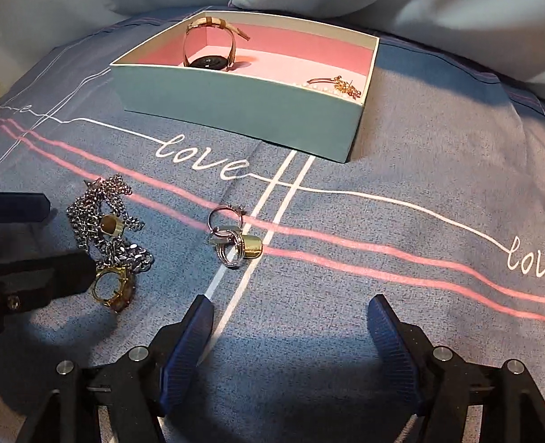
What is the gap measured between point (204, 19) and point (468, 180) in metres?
0.260

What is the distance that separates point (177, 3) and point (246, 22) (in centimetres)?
35.5

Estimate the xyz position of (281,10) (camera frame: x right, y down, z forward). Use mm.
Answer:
(9, -325, 334)

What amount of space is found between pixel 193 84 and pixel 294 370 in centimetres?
17.7

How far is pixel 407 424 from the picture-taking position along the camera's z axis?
82 millimetres

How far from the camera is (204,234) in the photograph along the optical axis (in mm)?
145

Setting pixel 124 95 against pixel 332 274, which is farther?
pixel 124 95

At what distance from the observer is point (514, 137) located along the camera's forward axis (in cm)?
18.7

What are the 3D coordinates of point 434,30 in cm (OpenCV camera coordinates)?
(19.7, -24.1, 23.6)

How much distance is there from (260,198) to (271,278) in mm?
50

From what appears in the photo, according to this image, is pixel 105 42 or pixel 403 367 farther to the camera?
pixel 105 42

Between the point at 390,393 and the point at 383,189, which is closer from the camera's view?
the point at 390,393

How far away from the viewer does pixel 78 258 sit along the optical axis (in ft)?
0.278

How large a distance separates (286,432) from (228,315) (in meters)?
0.058

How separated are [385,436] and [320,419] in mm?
30

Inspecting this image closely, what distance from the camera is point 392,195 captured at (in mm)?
154

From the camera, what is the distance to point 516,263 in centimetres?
12.5

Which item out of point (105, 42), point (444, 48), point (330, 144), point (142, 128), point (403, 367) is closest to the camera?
point (403, 367)

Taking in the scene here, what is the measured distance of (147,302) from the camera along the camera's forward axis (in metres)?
0.119

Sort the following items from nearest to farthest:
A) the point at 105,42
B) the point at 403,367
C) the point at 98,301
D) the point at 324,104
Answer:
the point at 403,367 < the point at 98,301 < the point at 324,104 < the point at 105,42

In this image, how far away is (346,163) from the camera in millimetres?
175

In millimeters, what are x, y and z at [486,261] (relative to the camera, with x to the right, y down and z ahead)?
(127, 24, 127)

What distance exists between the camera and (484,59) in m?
0.244
